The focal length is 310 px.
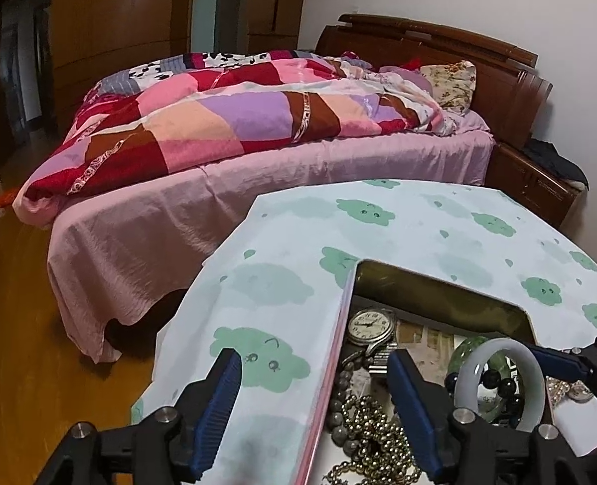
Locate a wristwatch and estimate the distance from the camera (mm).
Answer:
(370, 323), 205 mm

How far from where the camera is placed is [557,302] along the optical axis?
0.26 metres

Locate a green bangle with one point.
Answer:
(468,348)

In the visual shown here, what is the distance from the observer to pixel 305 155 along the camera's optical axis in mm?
849

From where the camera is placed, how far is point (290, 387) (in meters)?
0.17

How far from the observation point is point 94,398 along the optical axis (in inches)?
26.04

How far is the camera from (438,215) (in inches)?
13.90

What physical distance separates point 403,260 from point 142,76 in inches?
59.79

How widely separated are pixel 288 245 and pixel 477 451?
0.24m

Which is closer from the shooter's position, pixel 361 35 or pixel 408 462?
pixel 408 462

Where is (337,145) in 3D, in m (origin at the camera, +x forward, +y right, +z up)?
(0.918, 0.117, 0.305)

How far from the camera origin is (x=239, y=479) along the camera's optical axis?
12.2cm

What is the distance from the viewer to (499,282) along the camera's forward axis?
10.79 inches

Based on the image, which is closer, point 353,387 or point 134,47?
point 353,387

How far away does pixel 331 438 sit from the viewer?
14.4 cm

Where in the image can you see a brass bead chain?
(371, 450)

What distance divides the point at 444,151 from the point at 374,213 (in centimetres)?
104.1

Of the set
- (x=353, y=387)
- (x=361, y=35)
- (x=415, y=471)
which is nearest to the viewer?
(x=415, y=471)

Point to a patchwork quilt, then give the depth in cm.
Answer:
(235, 121), 75.5 cm

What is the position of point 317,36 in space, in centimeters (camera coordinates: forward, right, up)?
(275.8, 17.4, 223.3)

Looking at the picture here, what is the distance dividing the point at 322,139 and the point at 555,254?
0.74 m
